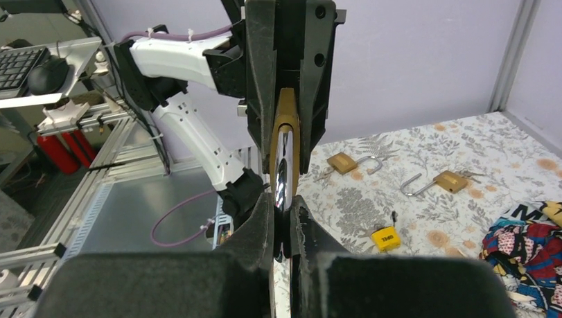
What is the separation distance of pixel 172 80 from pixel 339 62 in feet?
1.49

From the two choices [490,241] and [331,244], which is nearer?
[331,244]

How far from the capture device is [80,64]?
2.103ft

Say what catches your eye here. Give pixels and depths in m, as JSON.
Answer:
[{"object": "shackle", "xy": [284, 163], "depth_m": 0.138}]

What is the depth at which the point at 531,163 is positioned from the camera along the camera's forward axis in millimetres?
687

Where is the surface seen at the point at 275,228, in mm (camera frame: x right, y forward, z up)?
(-2, 117, -27)

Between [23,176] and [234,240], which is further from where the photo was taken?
[23,176]

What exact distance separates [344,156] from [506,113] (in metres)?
0.50

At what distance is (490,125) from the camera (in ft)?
2.69

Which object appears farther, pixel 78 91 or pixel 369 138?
pixel 369 138

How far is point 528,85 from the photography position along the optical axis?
0.78m

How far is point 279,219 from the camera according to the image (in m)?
0.12

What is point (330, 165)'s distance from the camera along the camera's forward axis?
0.81 m

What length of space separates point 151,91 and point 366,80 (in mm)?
571

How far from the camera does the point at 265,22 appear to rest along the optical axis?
0.687ft

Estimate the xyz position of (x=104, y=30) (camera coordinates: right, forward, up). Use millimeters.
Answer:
(-401, 687, 294)

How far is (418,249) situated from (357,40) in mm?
520

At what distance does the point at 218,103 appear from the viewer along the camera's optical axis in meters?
0.84
